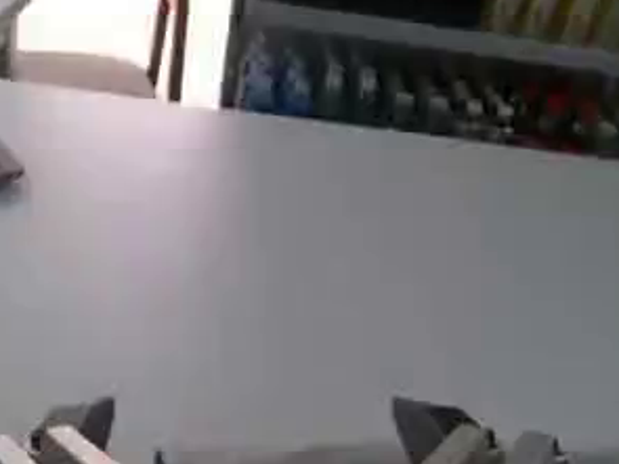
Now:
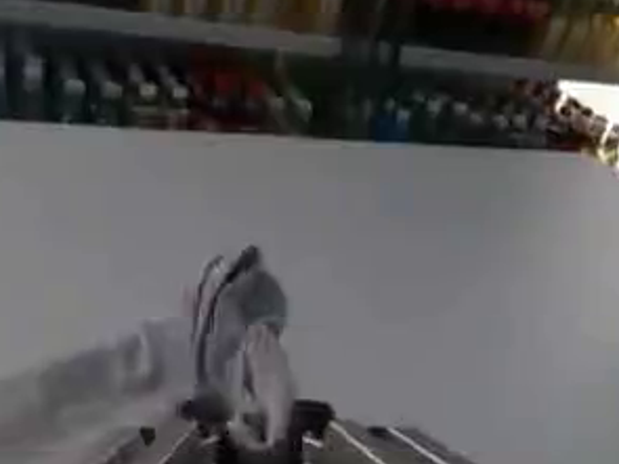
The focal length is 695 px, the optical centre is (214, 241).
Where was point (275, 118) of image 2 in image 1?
[605, 143]
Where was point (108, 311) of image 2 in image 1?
[522, 295]
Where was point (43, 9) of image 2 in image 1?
[388, 27]
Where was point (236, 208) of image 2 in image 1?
out of view
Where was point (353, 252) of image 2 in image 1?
out of view
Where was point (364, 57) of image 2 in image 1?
out of view
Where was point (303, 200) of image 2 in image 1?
out of view
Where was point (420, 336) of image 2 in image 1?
out of view
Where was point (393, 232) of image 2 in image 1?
out of view
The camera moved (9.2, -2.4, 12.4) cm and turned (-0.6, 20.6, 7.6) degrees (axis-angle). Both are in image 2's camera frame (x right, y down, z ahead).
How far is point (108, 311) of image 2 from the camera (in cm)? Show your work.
Same point in image 1: (522, 295)
Lens distortion: small
With the camera's turn undone = (522, 295) rotated by (0.6, -20.6, -7.6) degrees = (258, 261)
Shift in x = 258 − 108 = 150 px
Pixels from centre = 258 − 214 = 44 px
Depth = (focal length × move right − pixels from centre × move ahead) / shift = (695 × 9.2 − 44 × 12.4) / 150 = (6394 − 545.6) / 150 = 5848.4 / 150 = 39.0 cm
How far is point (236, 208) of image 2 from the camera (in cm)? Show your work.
Same point in image 1: out of view, so can't triangulate
Estimated depth ≈ 52.5 cm
